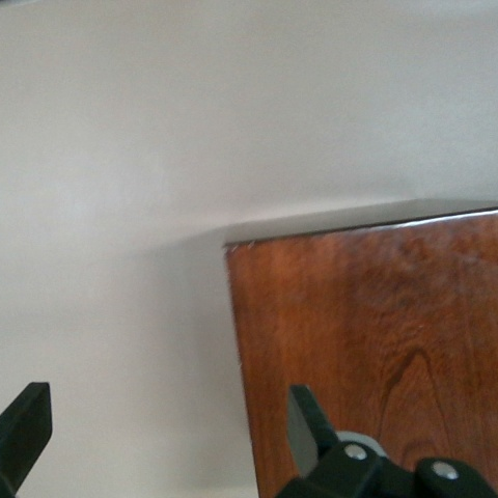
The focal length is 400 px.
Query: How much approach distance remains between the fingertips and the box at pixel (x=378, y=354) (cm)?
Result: 19 cm.
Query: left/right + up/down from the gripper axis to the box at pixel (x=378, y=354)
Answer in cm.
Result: 18 cm right, 5 cm down.
